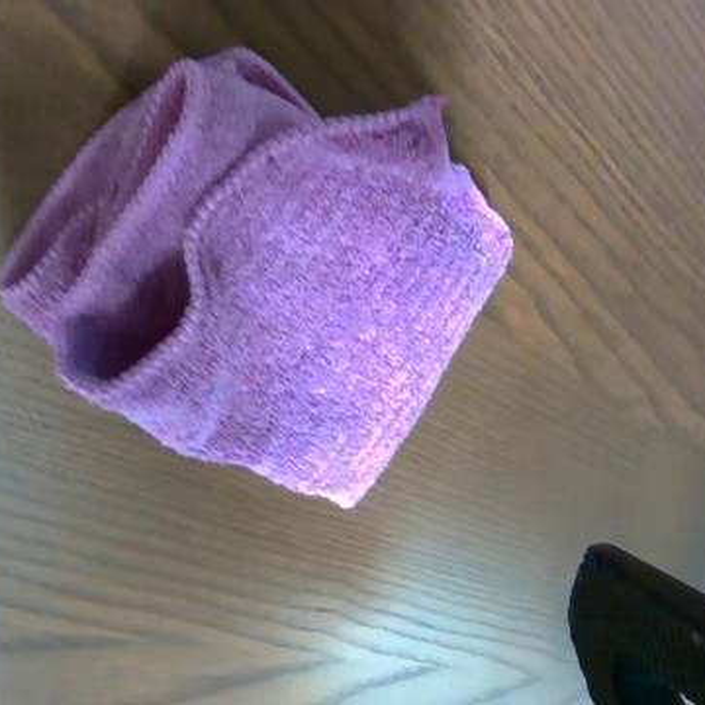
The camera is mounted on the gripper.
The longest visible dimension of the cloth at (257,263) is 13.8 centimeters.
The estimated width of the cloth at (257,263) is 9.5 centimeters.
